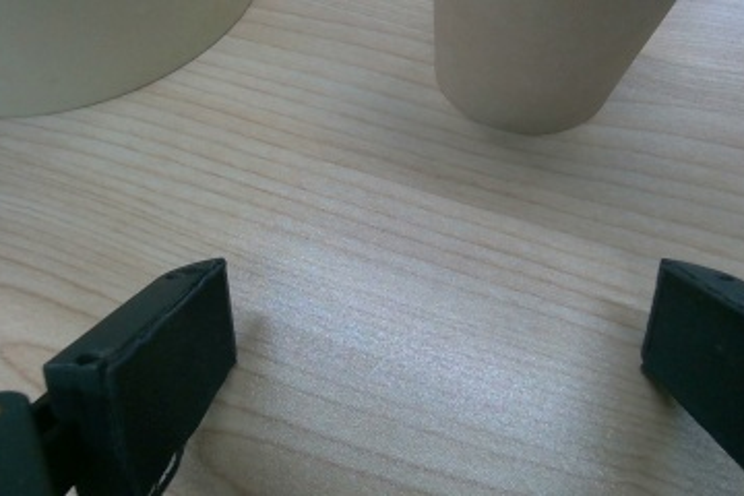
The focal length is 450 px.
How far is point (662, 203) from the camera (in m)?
0.12
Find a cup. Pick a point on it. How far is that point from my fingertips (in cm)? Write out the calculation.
Where the fingertips would meet: at (433, 274), depth ≈ 11.2 cm
Cup: at (534, 56), depth ≈ 10.1 cm
Forward = object depth - fingertip depth = 10.1 - 11.2 = -1.1 cm
Right of the fingertips ≈ 2.2 cm
Down from the fingertips ≈ -5.0 cm
Distance = √(forward² + right² + down²) = √((-1.1)² + 2.2² + (-5.0)²) = 5.6 cm
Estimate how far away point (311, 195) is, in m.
0.12
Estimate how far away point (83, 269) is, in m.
0.11
